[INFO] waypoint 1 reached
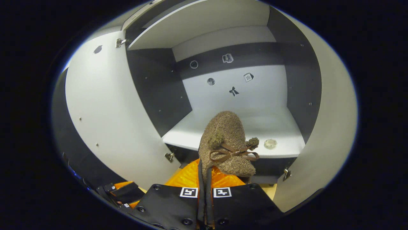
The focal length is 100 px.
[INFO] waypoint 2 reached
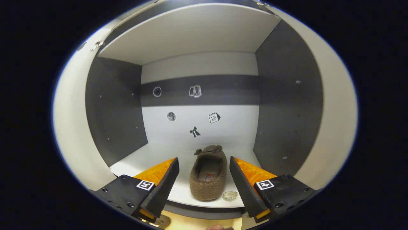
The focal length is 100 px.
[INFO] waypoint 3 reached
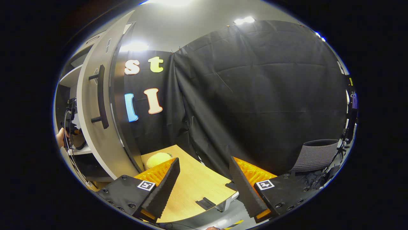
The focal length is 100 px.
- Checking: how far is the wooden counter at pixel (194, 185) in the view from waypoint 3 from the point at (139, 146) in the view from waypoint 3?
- Straight line: 0.743 m.
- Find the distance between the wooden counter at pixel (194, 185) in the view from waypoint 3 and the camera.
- Roughly 0.440 m from the viewpoint.
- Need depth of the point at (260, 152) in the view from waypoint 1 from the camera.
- I'd estimate 0.207 m.
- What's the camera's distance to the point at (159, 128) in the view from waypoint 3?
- Maybe 1.056 m.
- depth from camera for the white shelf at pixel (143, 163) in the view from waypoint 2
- That's 0.284 m.
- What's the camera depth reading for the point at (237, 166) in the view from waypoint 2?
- I'd say 0.110 m.
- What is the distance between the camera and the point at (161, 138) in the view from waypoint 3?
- 1.062 m, roughly.
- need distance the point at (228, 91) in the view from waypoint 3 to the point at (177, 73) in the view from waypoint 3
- The distance is about 0.826 m.
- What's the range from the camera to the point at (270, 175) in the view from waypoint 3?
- That's 0.075 m.
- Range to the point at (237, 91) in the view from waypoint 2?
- Roughly 0.346 m.
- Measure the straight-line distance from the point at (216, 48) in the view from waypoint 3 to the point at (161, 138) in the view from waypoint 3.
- ~1.181 m
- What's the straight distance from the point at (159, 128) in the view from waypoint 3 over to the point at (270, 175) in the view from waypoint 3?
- It comes to 1.137 m.
